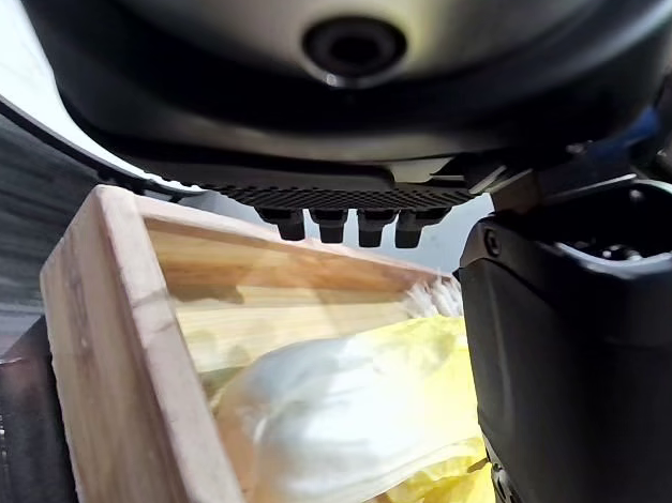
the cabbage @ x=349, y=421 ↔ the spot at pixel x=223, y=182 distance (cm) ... 11
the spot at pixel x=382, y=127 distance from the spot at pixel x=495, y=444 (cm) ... 7
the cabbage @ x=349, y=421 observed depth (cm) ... 13
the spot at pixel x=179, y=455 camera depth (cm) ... 8
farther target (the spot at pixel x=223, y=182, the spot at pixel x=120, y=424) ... spot at pixel x=120, y=424
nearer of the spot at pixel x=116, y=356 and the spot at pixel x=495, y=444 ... spot at pixel x=495, y=444
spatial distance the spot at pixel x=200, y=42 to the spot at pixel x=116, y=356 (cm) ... 10
